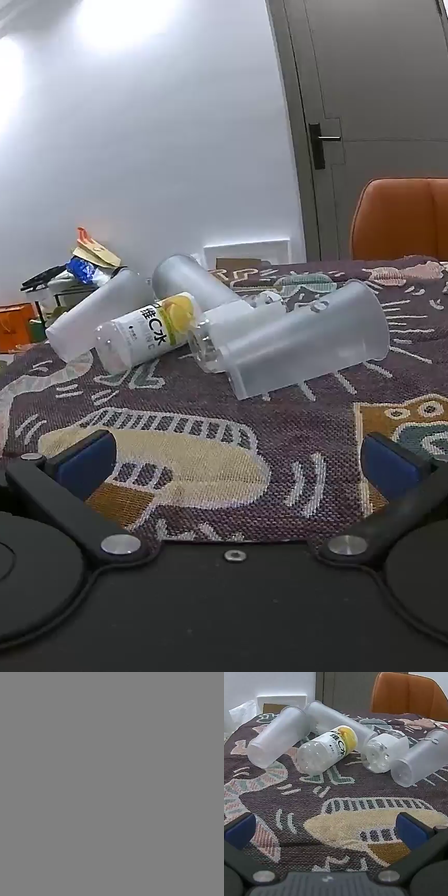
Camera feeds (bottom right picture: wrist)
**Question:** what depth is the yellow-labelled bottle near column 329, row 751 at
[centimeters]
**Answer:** ~35.8 centimeters.

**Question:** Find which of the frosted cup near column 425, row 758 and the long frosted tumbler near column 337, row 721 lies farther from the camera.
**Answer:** The long frosted tumbler.

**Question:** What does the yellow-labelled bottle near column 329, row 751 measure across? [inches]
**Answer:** ~2.2 inches.

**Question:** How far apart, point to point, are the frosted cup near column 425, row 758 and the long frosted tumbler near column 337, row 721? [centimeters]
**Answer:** ~19.9 centimeters.

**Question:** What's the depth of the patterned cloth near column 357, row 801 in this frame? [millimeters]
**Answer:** ~317 millimeters.

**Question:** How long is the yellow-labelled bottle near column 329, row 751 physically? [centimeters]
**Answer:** ~13.3 centimeters.

